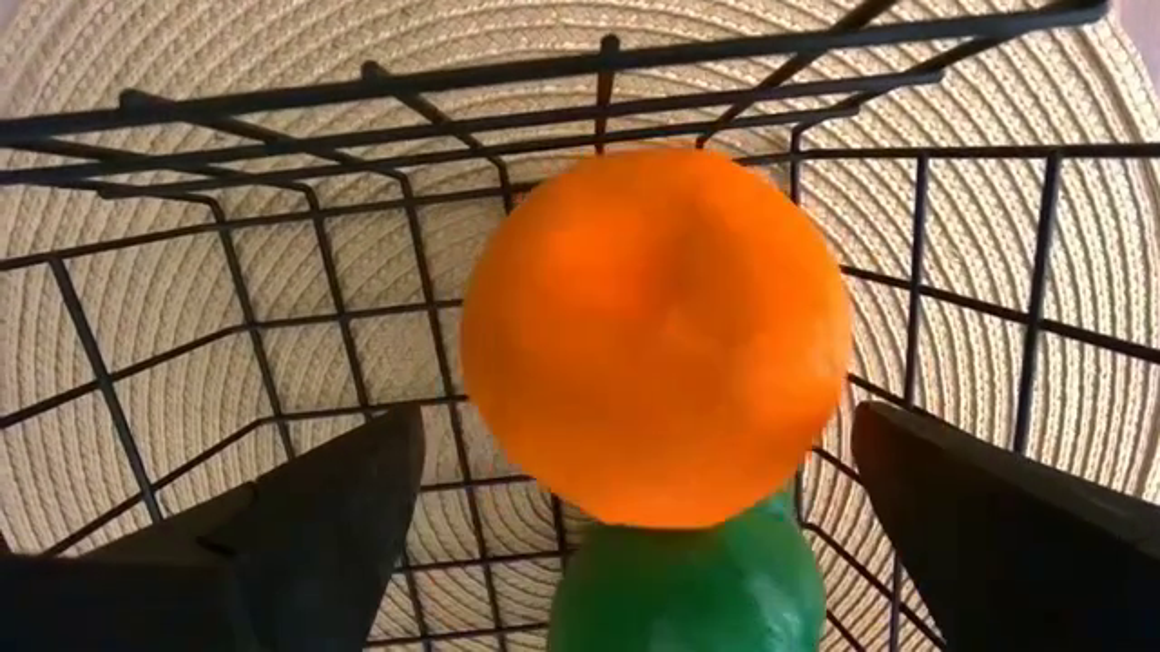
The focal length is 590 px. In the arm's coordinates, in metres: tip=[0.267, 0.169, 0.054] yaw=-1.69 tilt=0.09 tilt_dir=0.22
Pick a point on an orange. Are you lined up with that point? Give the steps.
Orange: pixel (655, 335)
Spot straight below the gripper: (647, 426)
Error right in the picture ~ 0.001 m
Error up in the picture ~ 0.017 m
Picture right, in the arm's axes = (cos(yaw), sin(yaw)) = (cos(-1.69), sin(-1.69)) = (-0.119, -0.993)
Picture up, in the arm's axes = (-sin(yaw), cos(yaw)) = (0.993, -0.119)
Move = error right * picture right + error up * picture up = 0.001 * (-0.119, -0.993) + 0.017 * (0.993, -0.119) = (0.017, -0.003) m
Target = tip + move = (0.267, 0.169) + (0.017, -0.003) = (0.284, 0.166) m
Distance to move = sqrt(0.017**2 + (-0.003)**2) = 0.017 m
Lined up (within 0.02 m)? 0.017 < 0.02, so yes
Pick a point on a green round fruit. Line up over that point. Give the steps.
Green round fruit: pixel (711, 589)
Spot straight below the gripper: (647, 426)
Error right in the picture ~ 0.016 m
Error up in the picture ~ -0.040 m
Picture right, in the arm's axes = (cos(yaw), sin(yaw)) = (cos(-1.69), sin(-1.69)) = (-0.119, -0.993)
Picture up, in the arm's axes = (-sin(yaw), cos(yaw)) = (0.993, -0.119)
Move = error right * picture right + error up * picture up = 0.016 * (-0.119, -0.993) + (-0.040) * (0.993, -0.119) = (-0.042, -0.011) m
Target = tip + move = (0.267, 0.169) + (-0.042, -0.011) = (0.225, 0.158) m
Distance to move = sqrt((-0.042)**2 + (-0.011)**2) = 0.043 m
Already lined up (within 0.02 m)? 0.043 >= 0.02, so no
